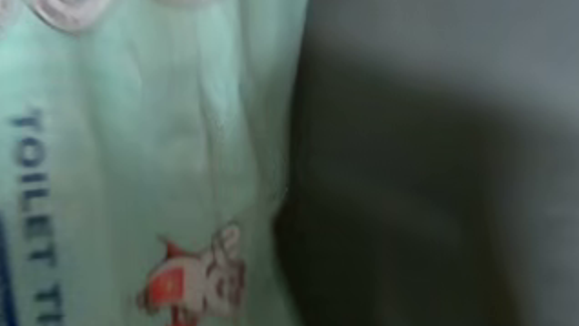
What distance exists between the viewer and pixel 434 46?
99mm

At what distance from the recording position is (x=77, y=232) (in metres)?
0.08

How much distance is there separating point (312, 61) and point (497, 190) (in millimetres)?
36

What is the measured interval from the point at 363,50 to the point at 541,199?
0.04m

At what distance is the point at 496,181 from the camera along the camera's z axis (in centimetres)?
10.1

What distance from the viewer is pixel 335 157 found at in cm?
10.1

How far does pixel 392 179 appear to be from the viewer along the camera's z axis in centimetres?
10.1

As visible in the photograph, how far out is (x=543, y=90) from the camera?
98 millimetres

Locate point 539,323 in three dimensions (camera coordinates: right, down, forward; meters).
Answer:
(0.041, 0.027, 0.105)

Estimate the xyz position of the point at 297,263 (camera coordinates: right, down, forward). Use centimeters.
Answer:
(0.1, 1.8, 10.5)

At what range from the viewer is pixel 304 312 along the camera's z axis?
0.348 ft

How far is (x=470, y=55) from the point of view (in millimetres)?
99

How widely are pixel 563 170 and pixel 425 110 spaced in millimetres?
23

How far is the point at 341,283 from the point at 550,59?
0.159 ft

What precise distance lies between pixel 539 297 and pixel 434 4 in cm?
5.1

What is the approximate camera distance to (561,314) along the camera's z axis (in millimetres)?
104

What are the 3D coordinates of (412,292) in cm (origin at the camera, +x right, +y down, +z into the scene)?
(2.1, 2.2, 10.5)
